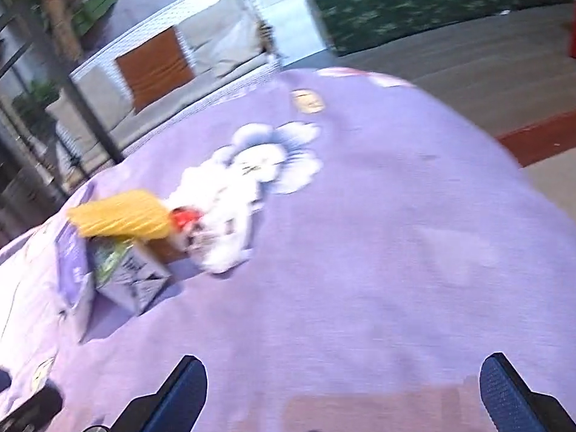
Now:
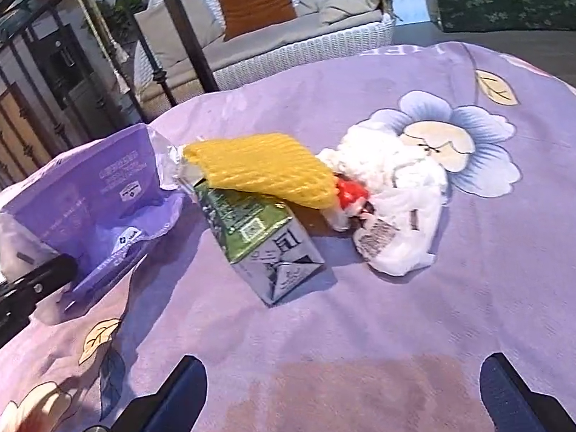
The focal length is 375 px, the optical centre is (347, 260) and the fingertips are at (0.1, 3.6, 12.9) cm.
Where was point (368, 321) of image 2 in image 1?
[198, 310]
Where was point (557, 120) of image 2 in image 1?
[356, 109]
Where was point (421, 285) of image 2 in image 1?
[238, 274]
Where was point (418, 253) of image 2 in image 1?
[235, 251]
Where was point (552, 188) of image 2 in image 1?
[343, 167]
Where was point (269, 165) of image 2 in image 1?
[120, 213]
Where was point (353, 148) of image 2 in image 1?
[186, 186]
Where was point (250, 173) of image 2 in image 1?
[105, 222]
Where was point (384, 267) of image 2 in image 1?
[209, 268]
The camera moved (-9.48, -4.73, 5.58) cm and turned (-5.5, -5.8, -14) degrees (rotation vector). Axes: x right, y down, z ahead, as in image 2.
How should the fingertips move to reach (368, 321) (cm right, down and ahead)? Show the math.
In image 1: (198, 310)
Lens distortion: too large to triangulate
Estimated depth ≈ 20.2 cm
Right of the camera = (x − centre x) × depth / focal length = (368 − 347) × 20.2 / 375 = 1.1 cm
Down from the camera = (y − centre y) × depth / focal length = (321 − 260) × 20.2 / 375 = 3.3 cm
From the fingertips = (right, down, depth) − fingertips = (1.1, 3.3, 20.2) − (0.1, 3.6, 12.9) = (1.0, -0.3, 7.3) cm
Would closing now pinch that exact spot? no
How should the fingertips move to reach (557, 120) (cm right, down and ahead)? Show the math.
In image 1: (356, 109)
Lens distortion: too large to triangulate
Estimated depth ≈ 25.9 cm
Right of the camera ≈ 17.4 cm
Down from the camera ≈ -11.6 cm
From the fingertips = (right, down, depth) − fingertips = (17.4, -11.6, 25.9) − (0.1, 3.6, 12.9) = (17.3, -15.2, 13.0) cm
Would closing now pinch that exact spot? no
